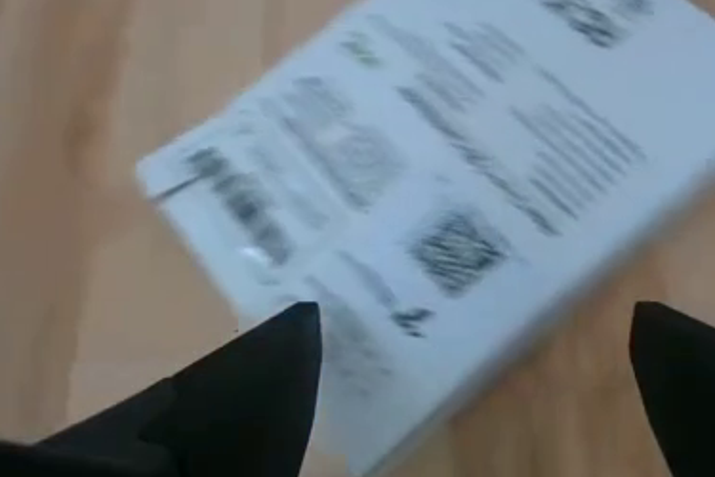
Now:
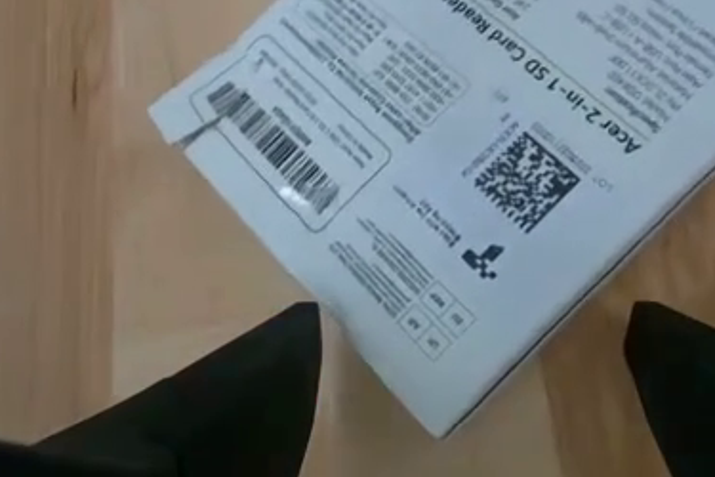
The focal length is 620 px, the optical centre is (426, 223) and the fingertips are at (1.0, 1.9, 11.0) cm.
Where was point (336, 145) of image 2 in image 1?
[296, 211]
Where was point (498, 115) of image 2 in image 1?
[437, 195]
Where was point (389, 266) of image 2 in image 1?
[331, 319]
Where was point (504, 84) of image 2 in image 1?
[444, 169]
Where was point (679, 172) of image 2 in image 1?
[589, 255]
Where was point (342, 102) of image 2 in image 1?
[305, 173]
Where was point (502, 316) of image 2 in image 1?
[427, 372]
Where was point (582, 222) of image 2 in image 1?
[501, 293]
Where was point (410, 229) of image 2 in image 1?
[352, 289]
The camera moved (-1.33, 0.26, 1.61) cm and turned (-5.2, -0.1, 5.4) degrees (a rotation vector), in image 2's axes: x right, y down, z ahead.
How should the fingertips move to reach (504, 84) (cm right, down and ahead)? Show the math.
Match in image 1: (444, 169)
Lens distortion: small
Corrected for the turn = (444, 169) rotated by (5.2, 0.1, -5.4) degrees = (437, 110)
Parallax in x = 437 − 504 = -67 px
Pixels from centre = 437 − 426 = 11 px
Depth = (focal length × move right − pixels from centre × move ahead) / parallax = (620 × (-1.33) − 11 × 1.61) / (-67) = (-824.6 − 17.71) / (-67) = -842.31 / (-67) = 12.6 cm
Right of the camera = (x − centre x) × depth / focal length = (504 − 426) × 12.6 / 620 = 1.6 cm
Down from the camera = (y − centre y) × depth / focal length = (84 − 223) × 12.6 / 620 = -2.8 cm
From the fingertips = (right, down, depth) − fingertips = (1.6, -2.8, 12.6) − (1.0, 1.9, 11.0) = (0.6, -4.7, 1.6) cm
Between the fingers? no
